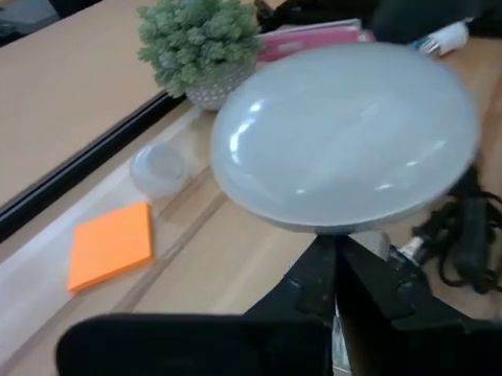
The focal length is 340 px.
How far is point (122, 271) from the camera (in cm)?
29.7
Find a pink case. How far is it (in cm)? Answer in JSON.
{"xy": [283, 43], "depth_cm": 48.9}
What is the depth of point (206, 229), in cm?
31.5
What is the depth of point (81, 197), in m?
0.38
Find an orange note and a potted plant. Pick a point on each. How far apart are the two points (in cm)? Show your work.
Orange note: pixel (112, 250), depth ≈ 31.0 cm
Potted plant: pixel (202, 43), depth ≈ 37.1 cm
Difference across the image ≈ 22.7 cm
Depth difference = 37.1 - 31.0 = 6.1 cm
Distance = sqrt(difference across the image^2 + depth difference^2) = sqrt(22.7^2 + 6.1^2) = 23.5 cm
